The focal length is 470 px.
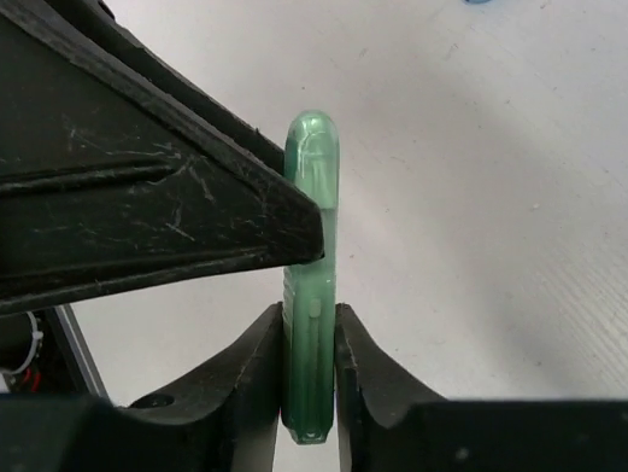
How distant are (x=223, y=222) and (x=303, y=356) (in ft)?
0.137

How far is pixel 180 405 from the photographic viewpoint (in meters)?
0.071

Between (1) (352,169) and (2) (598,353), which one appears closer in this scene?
(2) (598,353)

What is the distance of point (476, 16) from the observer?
312 millimetres

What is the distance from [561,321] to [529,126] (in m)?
0.117

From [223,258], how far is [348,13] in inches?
12.29

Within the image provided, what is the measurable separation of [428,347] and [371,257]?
0.069 metres

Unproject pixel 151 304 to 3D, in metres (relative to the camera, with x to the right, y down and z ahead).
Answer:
(-0.137, 0.058, 0.401)

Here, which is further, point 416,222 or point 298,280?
point 416,222

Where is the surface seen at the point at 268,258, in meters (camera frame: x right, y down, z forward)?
(-0.010, 0.005, 0.104)

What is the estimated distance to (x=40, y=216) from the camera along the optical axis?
100 mm

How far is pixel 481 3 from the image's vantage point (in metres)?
0.311

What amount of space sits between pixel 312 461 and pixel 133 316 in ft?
0.666

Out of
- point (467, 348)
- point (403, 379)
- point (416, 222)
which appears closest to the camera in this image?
point (403, 379)

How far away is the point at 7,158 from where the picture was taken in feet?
0.319

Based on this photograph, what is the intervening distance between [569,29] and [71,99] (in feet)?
0.954

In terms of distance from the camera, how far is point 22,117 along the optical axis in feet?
0.314

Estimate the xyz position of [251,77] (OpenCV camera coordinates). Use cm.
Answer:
(-5.1, -12.9, 39.5)

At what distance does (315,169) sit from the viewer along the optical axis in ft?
0.390

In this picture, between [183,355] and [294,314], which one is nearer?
[294,314]

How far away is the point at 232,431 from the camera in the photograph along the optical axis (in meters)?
0.067

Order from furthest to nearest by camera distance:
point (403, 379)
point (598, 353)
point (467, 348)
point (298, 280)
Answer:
point (467, 348) → point (598, 353) → point (298, 280) → point (403, 379)

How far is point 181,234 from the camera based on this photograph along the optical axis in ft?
0.335
